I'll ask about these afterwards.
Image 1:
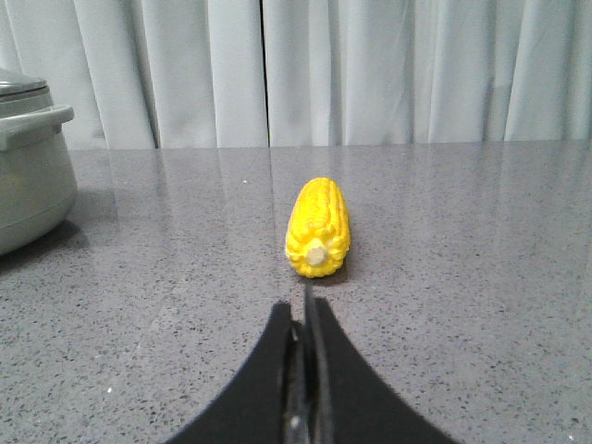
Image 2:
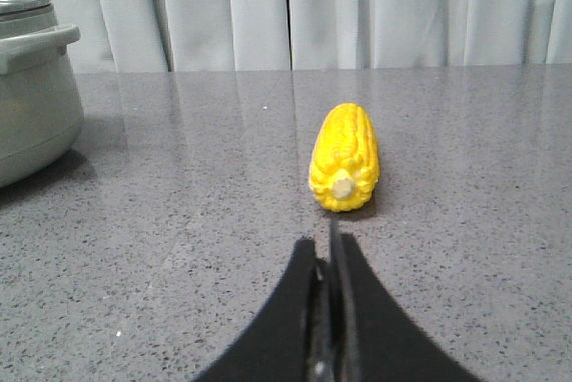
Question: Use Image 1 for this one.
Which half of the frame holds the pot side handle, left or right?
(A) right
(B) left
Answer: B

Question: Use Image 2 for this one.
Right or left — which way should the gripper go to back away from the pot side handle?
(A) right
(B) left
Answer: A

